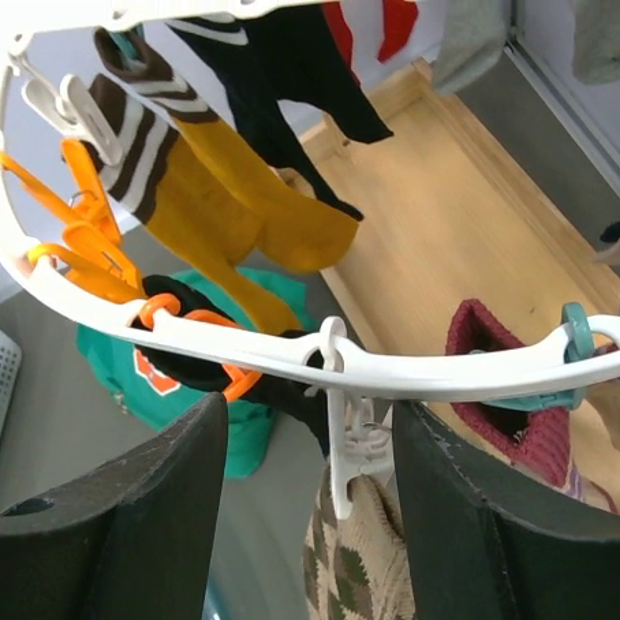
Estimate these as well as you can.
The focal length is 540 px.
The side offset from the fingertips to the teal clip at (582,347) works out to 0.063 metres to the right.
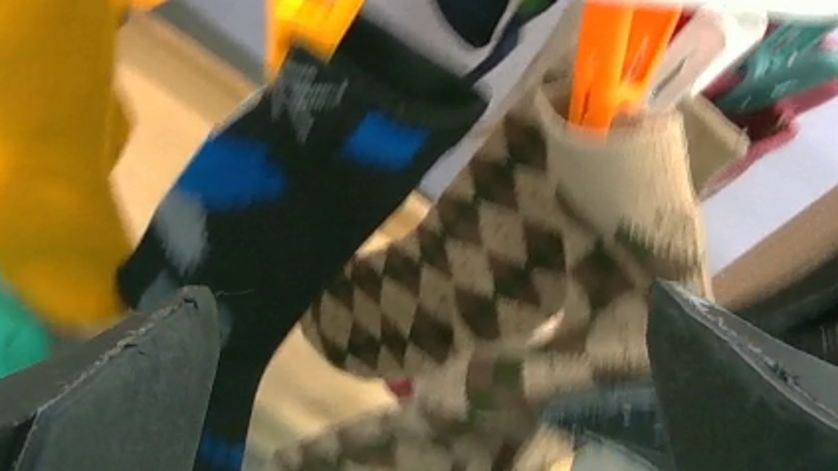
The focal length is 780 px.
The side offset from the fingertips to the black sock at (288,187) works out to 0.046 metres to the left.
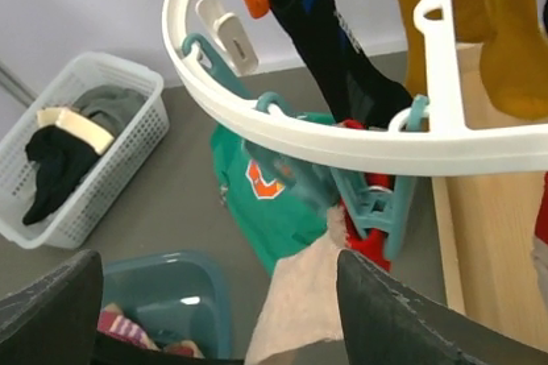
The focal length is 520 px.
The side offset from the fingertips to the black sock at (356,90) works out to 0.119 metres to the right.
